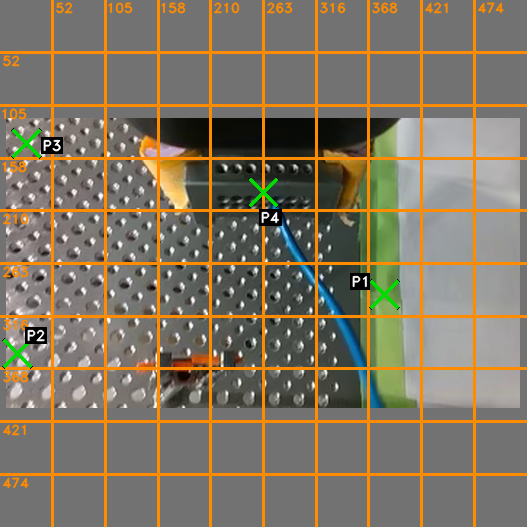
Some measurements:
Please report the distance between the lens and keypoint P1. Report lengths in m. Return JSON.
{"answer_m": 0.397}
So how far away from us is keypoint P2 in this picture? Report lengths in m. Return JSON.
{"answer_m": 0.306}
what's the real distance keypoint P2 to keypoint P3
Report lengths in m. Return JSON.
{"answer_m": 0.172}
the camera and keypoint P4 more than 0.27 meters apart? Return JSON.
{"answer": false}
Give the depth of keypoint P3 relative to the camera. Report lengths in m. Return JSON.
{"answer_m": 0.361}
